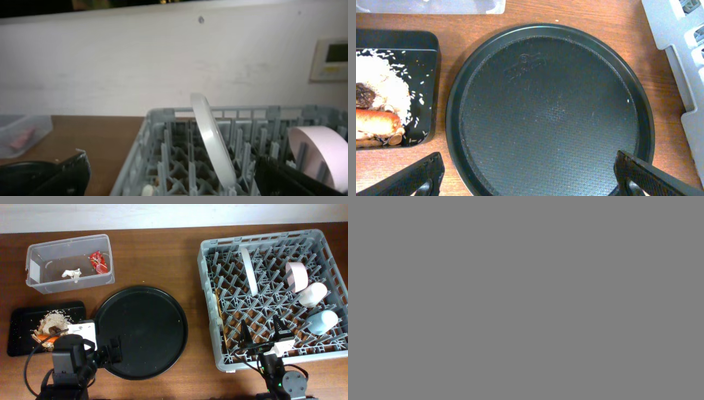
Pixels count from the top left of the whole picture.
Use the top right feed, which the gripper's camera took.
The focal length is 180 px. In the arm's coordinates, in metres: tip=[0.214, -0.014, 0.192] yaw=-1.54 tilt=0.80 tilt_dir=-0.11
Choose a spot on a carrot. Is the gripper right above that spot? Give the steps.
Carrot: pixel (375, 121)
Spot straight below the gripper: (511, 159)
Gap right in the picture: about -0.198 m
Gap up in the picture: about 0.051 m
Picture right, in the arm's axes = (cos(yaw), sin(yaw)) = (cos(-1.54), sin(-1.54)) = (0.031, -1.000)
Picture up, in the arm's axes = (-sin(yaw), cos(yaw)) = (1.000, 0.031)
Move = gap right * picture right + gap up * picture up = -0.198 * (0.031, -1.000) + 0.051 * (1.000, 0.031) = (0.045, 0.200) m
Goal = tip + move = (0.214, -0.014) + (0.045, 0.200) = (0.259, 0.186) m
Length of the move = sqrt(0.045^2 + 0.200^2) = 0.205 m
Lined up (within 0.02 m)? 0.205 >= 0.02, so no
